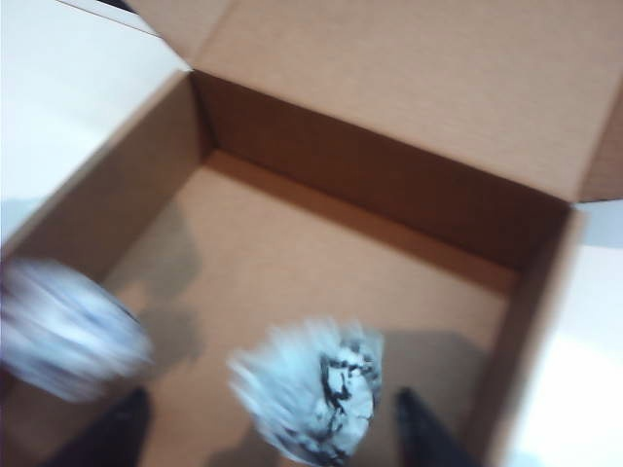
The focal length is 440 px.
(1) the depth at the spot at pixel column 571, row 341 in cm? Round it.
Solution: 21
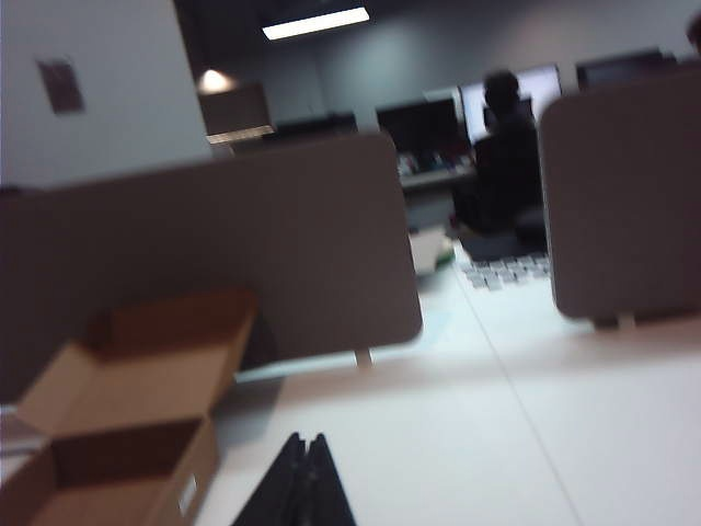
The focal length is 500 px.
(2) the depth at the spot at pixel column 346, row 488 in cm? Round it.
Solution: 52
